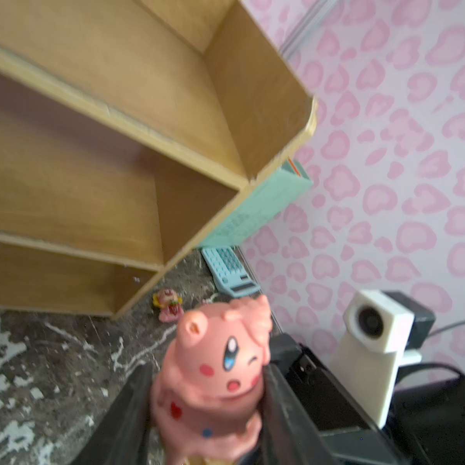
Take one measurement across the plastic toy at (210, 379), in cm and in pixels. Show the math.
Real size ≈ 3.4 cm
Edge pixels: (156, 375), (264, 383)
Size in pixels = sqrt((264 - 156)^2 + (383 - 375)^2) = 108 px
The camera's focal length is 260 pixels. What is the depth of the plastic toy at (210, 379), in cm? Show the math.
Distance from the camera = focal length * real size / size in pixels = 260 * 3.4 / 108 = 8.2 cm
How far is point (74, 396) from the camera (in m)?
0.346
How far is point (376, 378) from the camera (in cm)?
18.0
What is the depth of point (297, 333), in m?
0.784
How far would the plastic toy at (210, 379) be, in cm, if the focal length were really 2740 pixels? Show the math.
Distance from the camera = focal length * real size / size in pixels = 2740 * 3.4 / 108 = 86.3 cm
